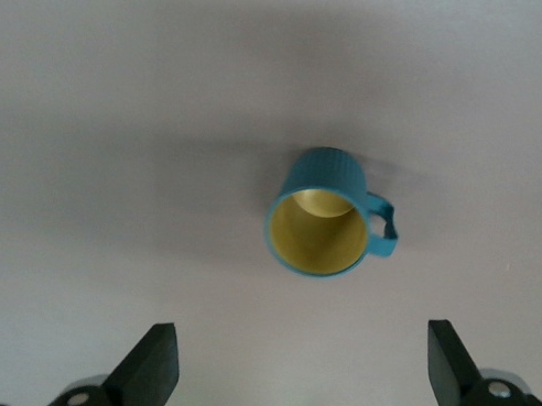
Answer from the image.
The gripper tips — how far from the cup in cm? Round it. 23 centimetres
